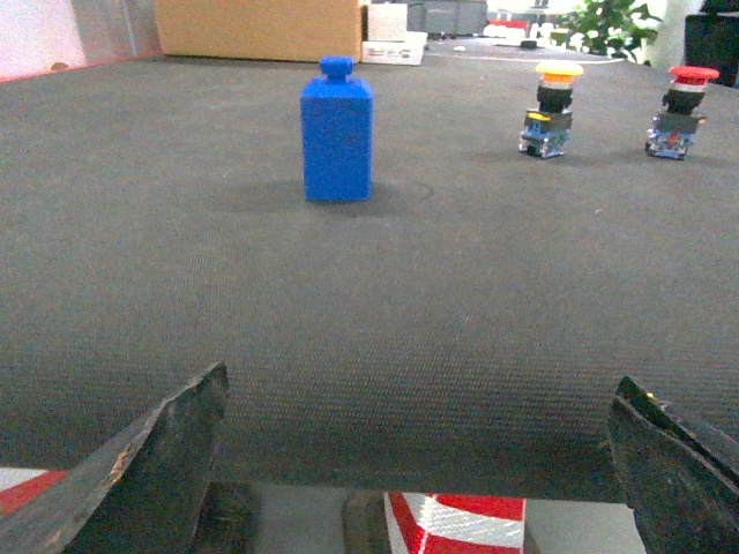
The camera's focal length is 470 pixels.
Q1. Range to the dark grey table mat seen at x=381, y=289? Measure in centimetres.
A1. Maybe 24.2 centimetres.

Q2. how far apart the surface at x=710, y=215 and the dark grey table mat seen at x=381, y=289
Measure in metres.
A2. Approximately 0.267 metres.

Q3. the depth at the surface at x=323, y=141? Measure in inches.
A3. About 12.2 inches.

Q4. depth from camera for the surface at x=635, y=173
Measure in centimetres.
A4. The camera is 41.7 centimetres from the surface at x=635, y=173.

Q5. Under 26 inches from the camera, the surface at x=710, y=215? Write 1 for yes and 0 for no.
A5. 1

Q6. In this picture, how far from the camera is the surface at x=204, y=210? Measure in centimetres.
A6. 31.7 centimetres from the camera.

